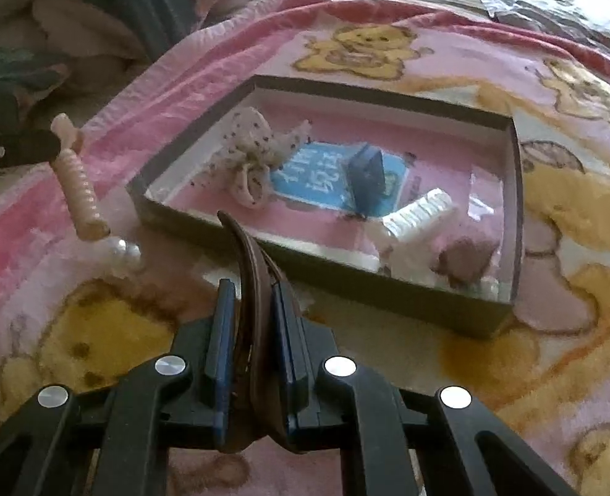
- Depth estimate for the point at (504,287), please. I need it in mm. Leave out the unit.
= 232
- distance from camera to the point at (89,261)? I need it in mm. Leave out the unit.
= 285
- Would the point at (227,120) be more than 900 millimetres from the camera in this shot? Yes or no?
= no
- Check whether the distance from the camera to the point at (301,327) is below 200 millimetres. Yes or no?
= yes
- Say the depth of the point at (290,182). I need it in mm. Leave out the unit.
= 333
